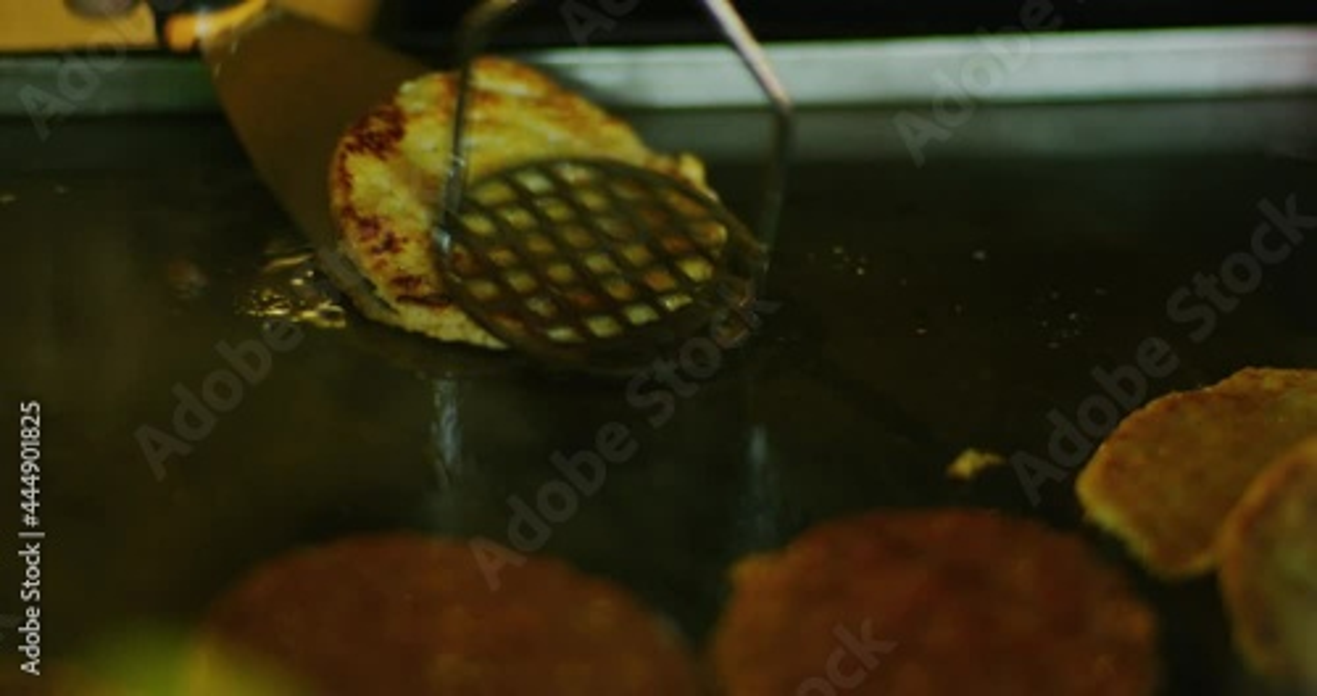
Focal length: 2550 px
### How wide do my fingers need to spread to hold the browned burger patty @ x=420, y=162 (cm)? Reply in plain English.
Probably around 8.7 cm.

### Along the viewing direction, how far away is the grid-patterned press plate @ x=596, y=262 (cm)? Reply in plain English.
74.5 cm, roughly.

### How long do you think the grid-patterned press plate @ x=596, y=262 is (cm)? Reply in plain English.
I'd put the grid-patterned press plate @ x=596, y=262 at 9.3 cm.

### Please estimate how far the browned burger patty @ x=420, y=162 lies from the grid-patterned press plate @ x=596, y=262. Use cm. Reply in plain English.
Estimated: 7.1 cm.

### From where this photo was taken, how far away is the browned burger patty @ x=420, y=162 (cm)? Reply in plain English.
77.8 cm from the camera.

